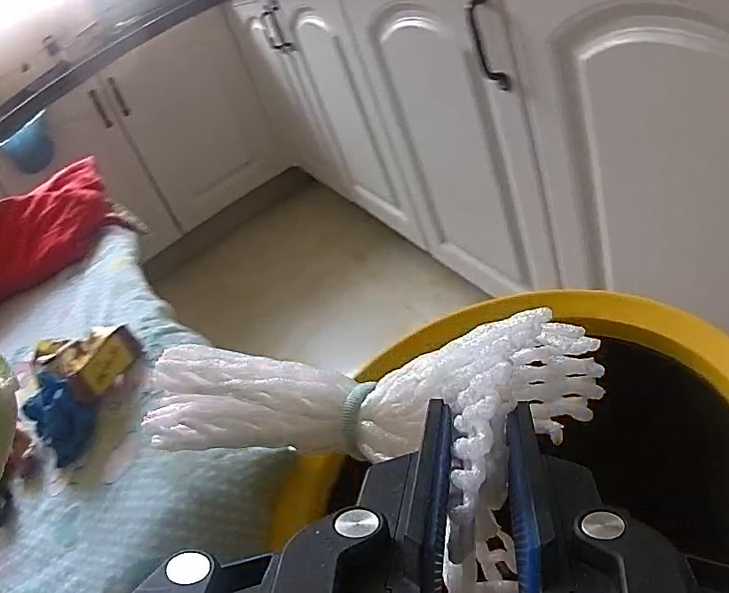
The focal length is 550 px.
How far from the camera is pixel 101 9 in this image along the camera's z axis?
1637 mm

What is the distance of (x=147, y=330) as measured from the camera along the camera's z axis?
373 mm

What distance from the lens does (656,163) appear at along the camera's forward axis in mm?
424

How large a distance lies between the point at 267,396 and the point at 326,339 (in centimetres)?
105.2

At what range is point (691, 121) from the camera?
14.26 inches

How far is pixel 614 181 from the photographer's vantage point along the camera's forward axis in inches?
19.45

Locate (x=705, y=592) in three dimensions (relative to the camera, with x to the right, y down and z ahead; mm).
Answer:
(49, 46, 61)

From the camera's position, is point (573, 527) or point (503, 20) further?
point (503, 20)

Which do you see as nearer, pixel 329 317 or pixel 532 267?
pixel 532 267

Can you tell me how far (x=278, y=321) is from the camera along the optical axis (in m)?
1.32

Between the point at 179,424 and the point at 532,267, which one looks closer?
the point at 179,424

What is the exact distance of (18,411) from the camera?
1.225 feet

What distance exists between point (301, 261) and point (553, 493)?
4.590ft

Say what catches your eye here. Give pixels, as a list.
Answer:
- white foam net [385,399]

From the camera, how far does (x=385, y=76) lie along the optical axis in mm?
810

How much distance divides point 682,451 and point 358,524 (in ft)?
0.94

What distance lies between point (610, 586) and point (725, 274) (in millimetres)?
463

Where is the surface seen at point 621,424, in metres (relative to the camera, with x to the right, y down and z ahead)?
(0.166, 0.086, 0.324)
